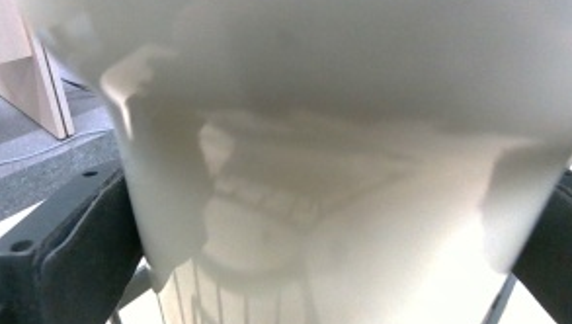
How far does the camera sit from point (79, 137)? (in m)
1.571 metres or so.
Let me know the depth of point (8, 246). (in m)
0.064 metres, roughly.
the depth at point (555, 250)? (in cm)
Around 7.8 centimetres.
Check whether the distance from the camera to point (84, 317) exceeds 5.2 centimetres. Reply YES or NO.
YES.
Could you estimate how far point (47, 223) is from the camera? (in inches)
Maybe 2.8 inches.
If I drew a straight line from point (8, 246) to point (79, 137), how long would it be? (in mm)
About 1677 millimetres.
